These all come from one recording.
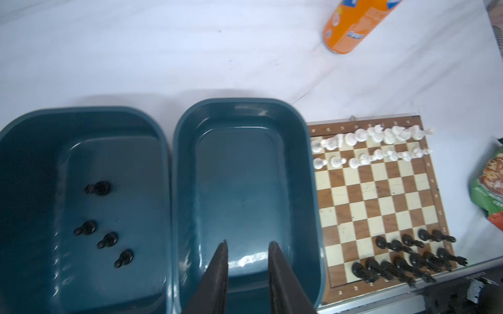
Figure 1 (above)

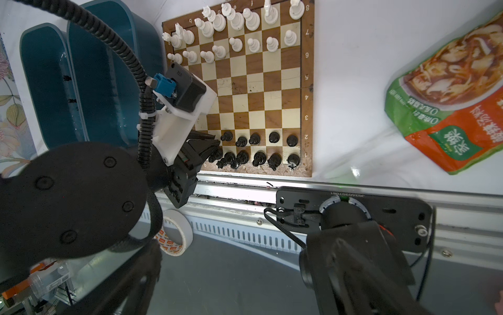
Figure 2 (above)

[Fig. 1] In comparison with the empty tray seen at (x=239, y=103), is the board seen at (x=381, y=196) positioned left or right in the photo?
Right
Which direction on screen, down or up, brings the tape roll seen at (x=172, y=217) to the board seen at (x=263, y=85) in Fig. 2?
Up
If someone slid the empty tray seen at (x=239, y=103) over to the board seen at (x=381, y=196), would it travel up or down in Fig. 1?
Down
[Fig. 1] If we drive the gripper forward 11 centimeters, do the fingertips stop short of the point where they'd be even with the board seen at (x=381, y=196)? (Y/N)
Y
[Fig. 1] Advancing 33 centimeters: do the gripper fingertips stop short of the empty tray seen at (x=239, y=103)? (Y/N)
N
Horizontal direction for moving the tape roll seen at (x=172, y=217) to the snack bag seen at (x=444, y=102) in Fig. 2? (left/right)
Right
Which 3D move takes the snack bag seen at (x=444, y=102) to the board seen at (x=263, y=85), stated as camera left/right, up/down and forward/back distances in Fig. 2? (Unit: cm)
Left 19.3 centimeters, up 3.8 centimeters, forward 6.4 centimeters
